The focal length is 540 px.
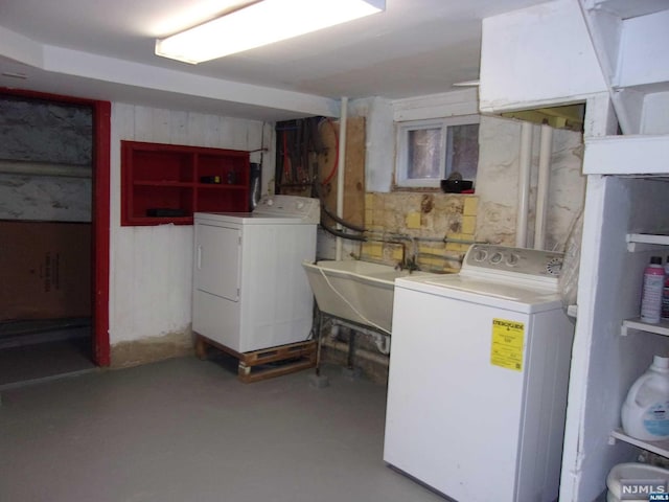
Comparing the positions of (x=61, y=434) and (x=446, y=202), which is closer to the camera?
(x=61, y=434)

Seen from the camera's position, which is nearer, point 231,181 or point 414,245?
point 414,245

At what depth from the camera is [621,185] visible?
77.1 inches

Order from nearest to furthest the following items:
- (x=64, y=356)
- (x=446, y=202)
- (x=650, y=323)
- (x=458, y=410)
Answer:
1. (x=650, y=323)
2. (x=458, y=410)
3. (x=446, y=202)
4. (x=64, y=356)

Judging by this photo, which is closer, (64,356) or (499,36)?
(499,36)

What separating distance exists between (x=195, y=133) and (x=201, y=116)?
153 mm

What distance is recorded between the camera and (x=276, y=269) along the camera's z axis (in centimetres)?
414

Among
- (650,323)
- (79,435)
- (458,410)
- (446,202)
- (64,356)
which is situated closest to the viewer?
(650,323)

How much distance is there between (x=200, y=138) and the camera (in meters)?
4.55

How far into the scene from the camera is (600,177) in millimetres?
1890

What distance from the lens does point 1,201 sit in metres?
4.96

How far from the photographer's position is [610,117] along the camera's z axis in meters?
1.90

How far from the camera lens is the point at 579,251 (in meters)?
2.29

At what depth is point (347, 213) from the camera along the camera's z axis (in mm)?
4359

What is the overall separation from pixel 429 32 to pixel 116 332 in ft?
10.7

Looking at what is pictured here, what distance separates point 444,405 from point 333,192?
2.33 meters

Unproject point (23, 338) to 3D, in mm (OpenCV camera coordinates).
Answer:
(-2768, 777, 4766)

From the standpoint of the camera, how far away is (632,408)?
212cm

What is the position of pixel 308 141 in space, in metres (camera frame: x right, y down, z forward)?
(-0.22, -0.94, 4.59)

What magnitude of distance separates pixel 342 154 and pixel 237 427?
2221 millimetres

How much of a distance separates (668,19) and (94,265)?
391 cm

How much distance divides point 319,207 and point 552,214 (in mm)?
1826

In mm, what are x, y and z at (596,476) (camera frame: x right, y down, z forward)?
(1036, 891, 2117)
